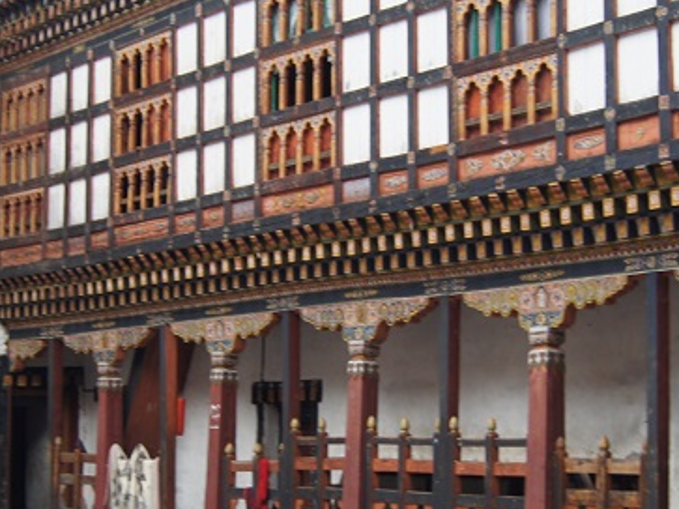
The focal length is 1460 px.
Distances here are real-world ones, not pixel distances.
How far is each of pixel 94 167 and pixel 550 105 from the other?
8.47 meters

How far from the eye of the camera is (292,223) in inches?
642

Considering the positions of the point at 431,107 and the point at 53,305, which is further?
the point at 53,305

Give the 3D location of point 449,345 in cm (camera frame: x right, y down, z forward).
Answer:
(114, 94, 1505)

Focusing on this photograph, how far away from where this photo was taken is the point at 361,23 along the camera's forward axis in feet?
51.2

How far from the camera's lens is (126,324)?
788 inches

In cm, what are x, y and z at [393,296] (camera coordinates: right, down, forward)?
(58, 45, 1563)

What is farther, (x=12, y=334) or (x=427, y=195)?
(x=12, y=334)

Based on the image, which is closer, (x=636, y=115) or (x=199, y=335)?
(x=636, y=115)

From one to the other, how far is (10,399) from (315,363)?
577cm

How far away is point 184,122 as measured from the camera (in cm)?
1827

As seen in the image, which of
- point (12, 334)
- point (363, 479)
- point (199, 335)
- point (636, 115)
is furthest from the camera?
point (12, 334)

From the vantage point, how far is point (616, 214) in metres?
12.9

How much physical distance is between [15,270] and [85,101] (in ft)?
9.63

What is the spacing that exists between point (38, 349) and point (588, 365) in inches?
386

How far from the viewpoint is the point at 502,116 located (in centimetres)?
1391

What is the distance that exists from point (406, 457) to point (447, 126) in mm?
3432

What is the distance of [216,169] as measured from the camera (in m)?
17.7

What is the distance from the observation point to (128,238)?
1923cm

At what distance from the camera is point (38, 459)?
23.5m

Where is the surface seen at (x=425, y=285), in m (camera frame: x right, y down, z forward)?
(0.90, 0.33, 15.22)

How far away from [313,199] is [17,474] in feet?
32.1

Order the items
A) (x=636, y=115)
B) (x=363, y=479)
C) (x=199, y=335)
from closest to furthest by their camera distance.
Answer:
(x=636, y=115), (x=363, y=479), (x=199, y=335)
